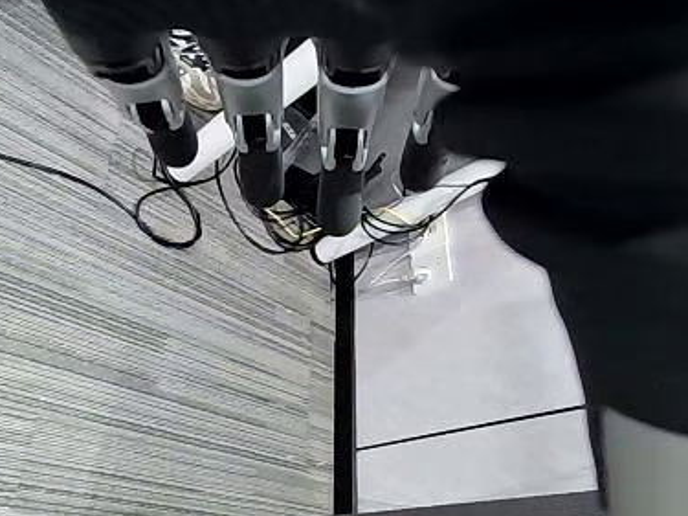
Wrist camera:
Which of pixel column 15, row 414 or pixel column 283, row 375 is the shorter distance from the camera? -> Between pixel column 15, row 414 and pixel column 283, row 375, the one more in the foreground is pixel column 15, row 414.
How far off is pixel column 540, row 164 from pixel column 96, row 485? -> From pixel column 96, row 485 to pixel column 540, row 164 it is 30 in.
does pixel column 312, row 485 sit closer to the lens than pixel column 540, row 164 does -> no
